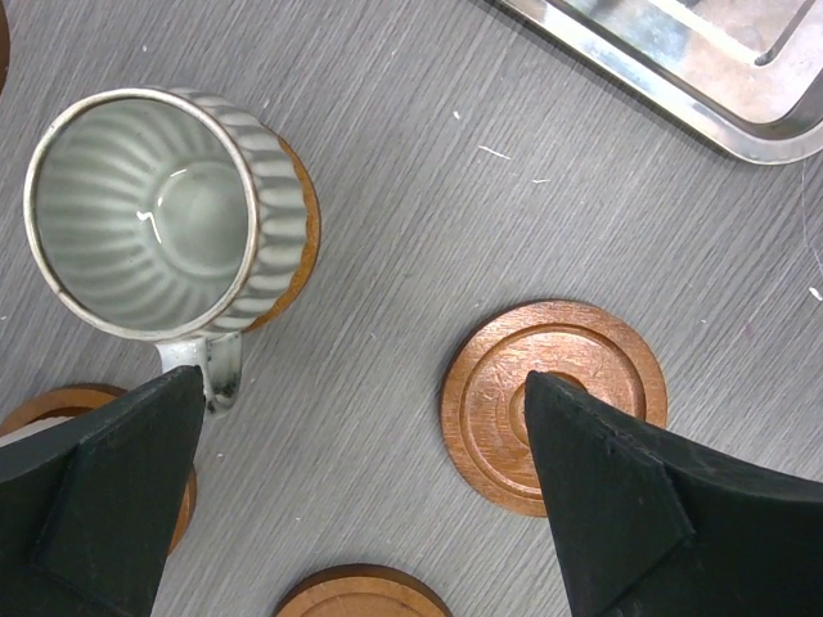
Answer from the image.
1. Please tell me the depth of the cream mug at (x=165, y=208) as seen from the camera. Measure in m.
0.265
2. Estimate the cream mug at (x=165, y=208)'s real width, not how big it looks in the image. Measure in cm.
9.8
